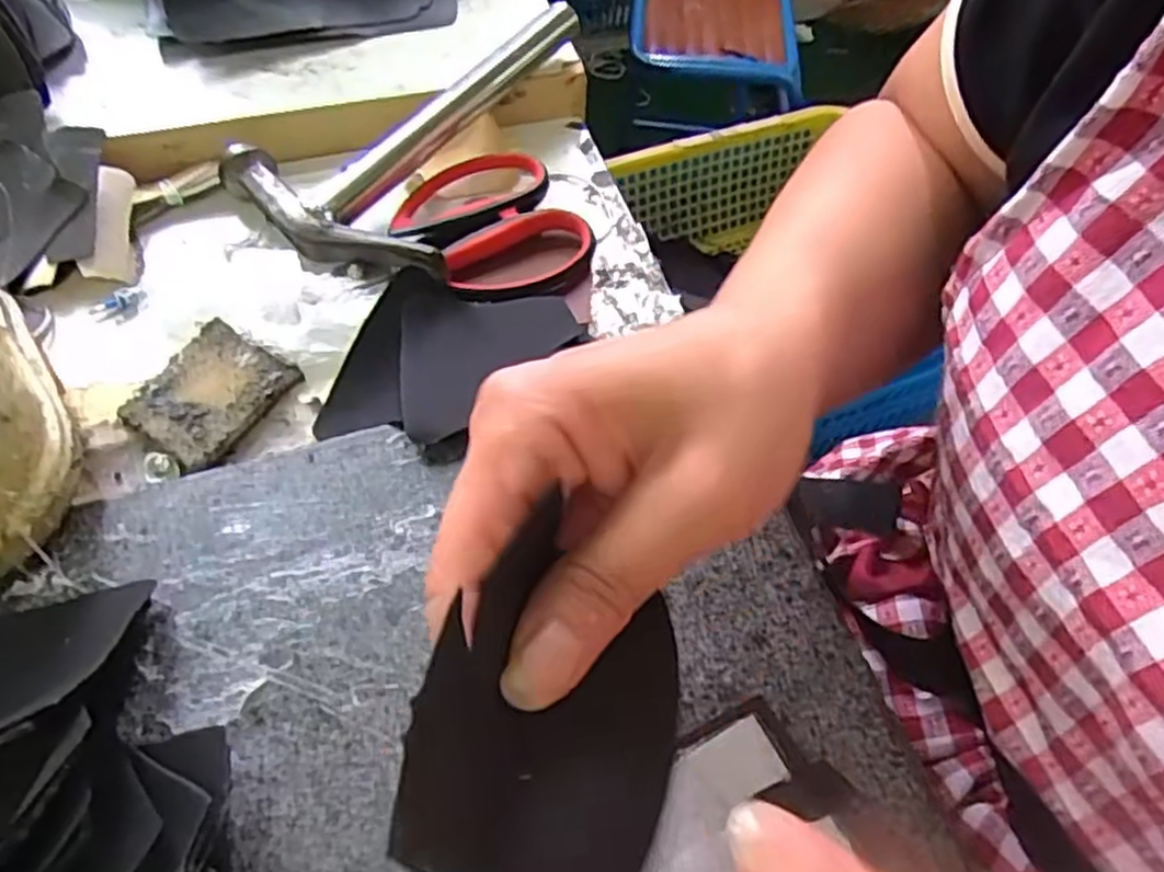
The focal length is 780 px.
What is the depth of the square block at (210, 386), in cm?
35.0
